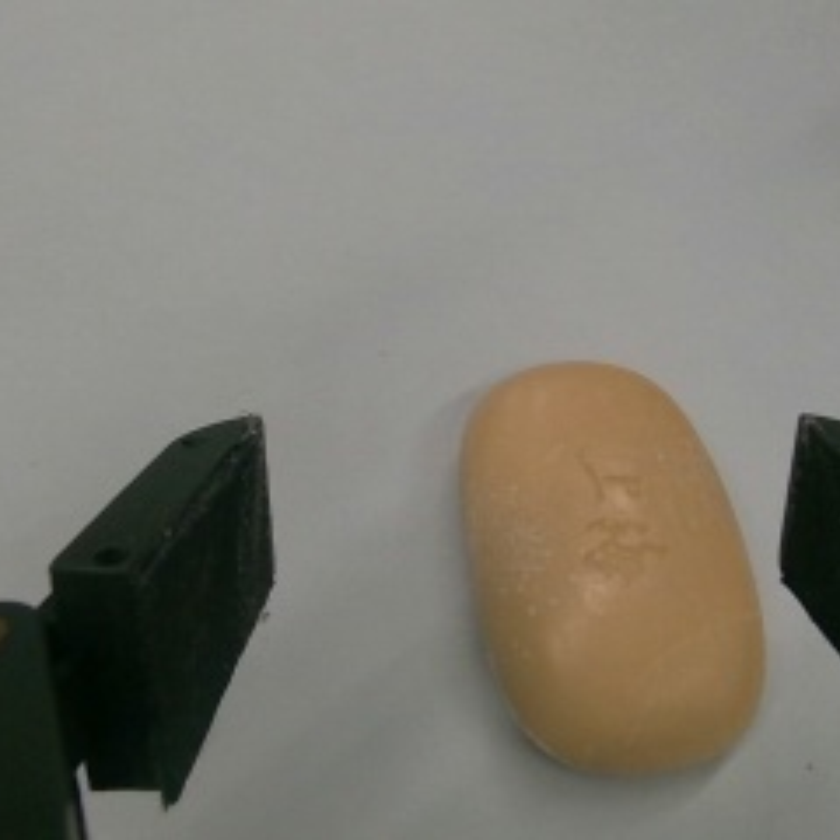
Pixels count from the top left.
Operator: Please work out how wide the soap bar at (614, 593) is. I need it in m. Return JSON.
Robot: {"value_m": 0.054}
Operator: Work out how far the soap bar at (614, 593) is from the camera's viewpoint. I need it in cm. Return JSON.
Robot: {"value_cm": 14.5}
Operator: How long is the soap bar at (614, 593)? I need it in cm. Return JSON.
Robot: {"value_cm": 8.8}
